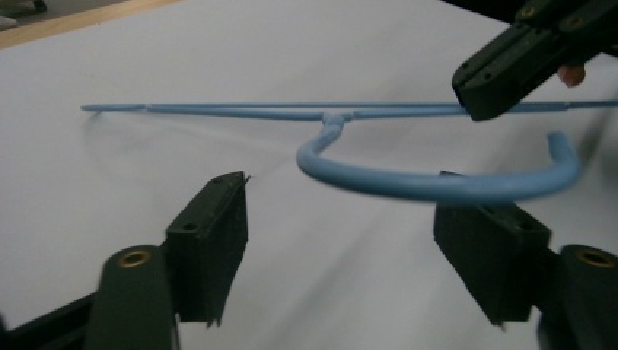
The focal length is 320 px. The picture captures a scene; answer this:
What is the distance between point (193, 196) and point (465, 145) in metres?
0.211

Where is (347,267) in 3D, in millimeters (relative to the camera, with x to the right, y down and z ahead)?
(22, 52, 179)

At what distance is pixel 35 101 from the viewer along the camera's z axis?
25.6cm

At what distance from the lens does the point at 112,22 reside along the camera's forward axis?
35.4cm

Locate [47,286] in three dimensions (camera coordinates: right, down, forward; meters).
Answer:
(-0.135, 0.057, 0.161)

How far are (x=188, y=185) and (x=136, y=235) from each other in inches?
1.72

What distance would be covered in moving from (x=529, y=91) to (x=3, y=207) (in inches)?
11.49

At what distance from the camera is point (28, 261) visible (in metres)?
0.169

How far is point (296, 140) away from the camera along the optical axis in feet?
0.803

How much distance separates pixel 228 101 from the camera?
0.272m

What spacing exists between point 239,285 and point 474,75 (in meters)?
0.155

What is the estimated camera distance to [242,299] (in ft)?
0.536

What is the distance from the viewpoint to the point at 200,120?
254 mm

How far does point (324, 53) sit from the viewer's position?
33.7 centimetres

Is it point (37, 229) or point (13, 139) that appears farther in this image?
point (13, 139)

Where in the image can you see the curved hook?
(408, 187)

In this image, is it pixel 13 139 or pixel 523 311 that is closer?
pixel 523 311

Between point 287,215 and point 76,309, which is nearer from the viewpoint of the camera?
point 76,309
